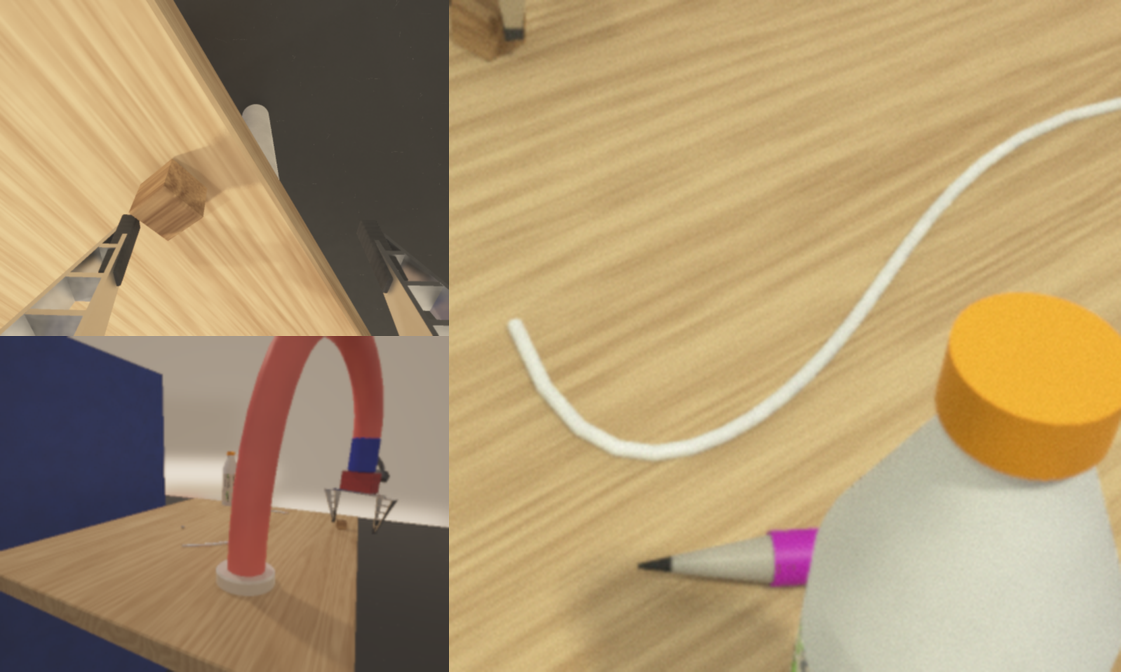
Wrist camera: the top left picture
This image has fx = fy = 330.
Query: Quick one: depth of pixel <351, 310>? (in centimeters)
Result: 23.2 cm.
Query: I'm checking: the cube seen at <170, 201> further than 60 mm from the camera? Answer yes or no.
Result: Yes.
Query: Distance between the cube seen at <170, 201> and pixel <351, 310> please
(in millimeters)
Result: 171 mm.
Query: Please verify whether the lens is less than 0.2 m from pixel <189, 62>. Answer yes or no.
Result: Yes.
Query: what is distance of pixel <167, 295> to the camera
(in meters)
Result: 0.209 m.
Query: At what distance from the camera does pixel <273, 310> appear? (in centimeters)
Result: 21.3 cm.
